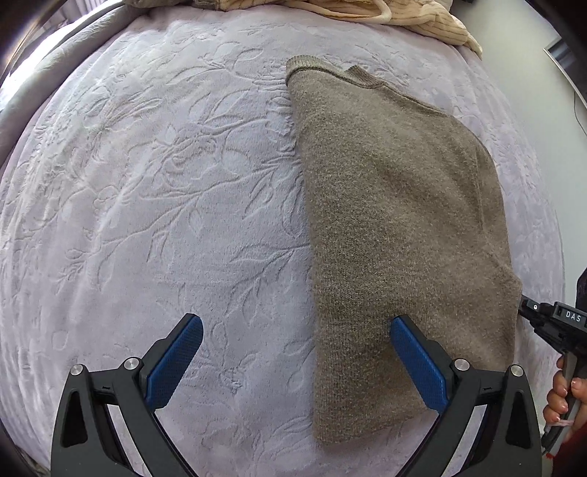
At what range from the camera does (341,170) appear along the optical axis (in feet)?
0.41

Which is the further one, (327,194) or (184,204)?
(184,204)

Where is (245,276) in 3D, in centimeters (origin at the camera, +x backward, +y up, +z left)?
(-15.6, -1.9, 3.4)

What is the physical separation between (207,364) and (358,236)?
0.14 meters

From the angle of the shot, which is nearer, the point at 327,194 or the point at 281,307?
the point at 327,194

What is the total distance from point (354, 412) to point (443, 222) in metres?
0.14

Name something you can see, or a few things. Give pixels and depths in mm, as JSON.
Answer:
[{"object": "bed", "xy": [165, 191], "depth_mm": 146}]

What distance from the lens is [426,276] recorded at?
0.12 meters

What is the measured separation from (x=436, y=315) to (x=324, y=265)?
80mm

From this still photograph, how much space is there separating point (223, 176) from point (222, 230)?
0.04m

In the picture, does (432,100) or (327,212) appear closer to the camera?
(327,212)

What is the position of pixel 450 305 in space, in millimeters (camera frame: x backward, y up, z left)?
(-121, -37, -103)

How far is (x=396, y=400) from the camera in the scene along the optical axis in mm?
115

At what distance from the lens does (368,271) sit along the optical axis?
119 mm

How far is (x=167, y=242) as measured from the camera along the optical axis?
0.483ft

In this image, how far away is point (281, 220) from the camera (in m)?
0.17

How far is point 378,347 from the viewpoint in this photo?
0.368 feet

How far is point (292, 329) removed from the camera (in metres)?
0.16
